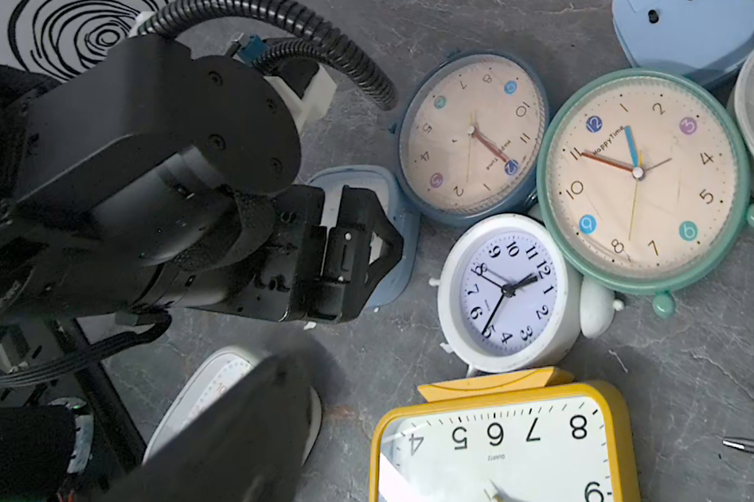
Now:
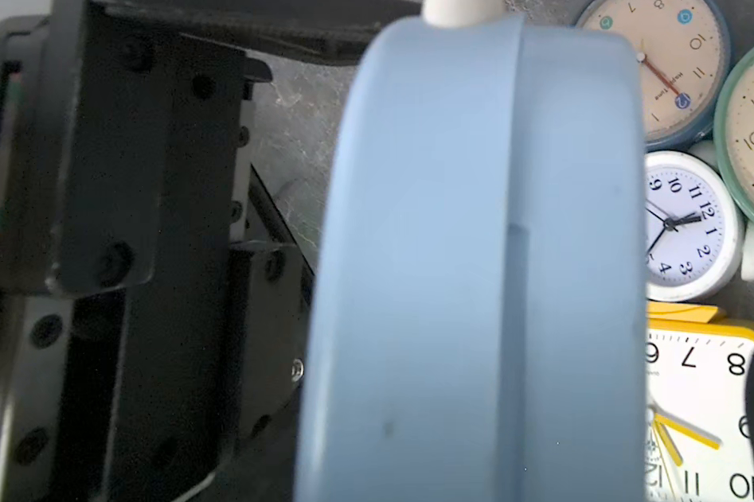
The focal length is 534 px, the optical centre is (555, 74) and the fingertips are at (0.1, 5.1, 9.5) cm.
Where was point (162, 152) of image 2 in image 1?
out of view
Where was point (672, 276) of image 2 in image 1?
[512, 344]
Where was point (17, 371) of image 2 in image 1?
out of view
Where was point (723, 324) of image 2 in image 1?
[561, 385]
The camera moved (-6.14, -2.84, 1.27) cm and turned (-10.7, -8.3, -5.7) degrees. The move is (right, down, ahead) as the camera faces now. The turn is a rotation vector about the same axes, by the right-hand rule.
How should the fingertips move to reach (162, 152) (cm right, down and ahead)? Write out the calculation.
Match in image 1: out of view, so can't triangulate
Depth by eye ~ 11.4 cm
Right of the camera = (x - centre x) * depth / focal length = (162 - 555) * 11.4 / 534 = -8.4 cm
Down from the camera = (y - centre y) * depth / focal length = (152 - 74) * 11.4 / 534 = 1.7 cm
Offset = (right, down, depth) - fingertips = (-8.4, 1.7, 11.4) - (0.1, 5.1, 9.5) = (-8.5, -3.4, 1.9) cm
Between the fingers? no
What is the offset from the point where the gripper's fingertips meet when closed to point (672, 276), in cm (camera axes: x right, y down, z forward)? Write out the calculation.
Match in image 1: (512, 344)
Lens distortion: small
With the camera's turn undone = (512, 344) rotated by (10.7, 8.3, 5.7) degrees = (570, 226)
Parallax in x = 570 - 672 = -102 px
Pixels from centre = 570 - 555 = 15 px
Depth = (focal length * move right - pixels from centre * move ahead) / parallax = (534 * (-6.14) - 15 * 1.27) / (-102) = (-3278.76 - 19.05) / (-102) = -3297.81 / (-102) = 32.3 cm
Right of the camera ~ 7.1 cm
Down from the camera ~ 11.4 cm
Offset = (right, down, depth) - fingertips = (7.1, 11.4, 32.3) - (0.1, 5.1, 9.5) = (7.0, 6.3, 22.8) cm
Between the fingers? no
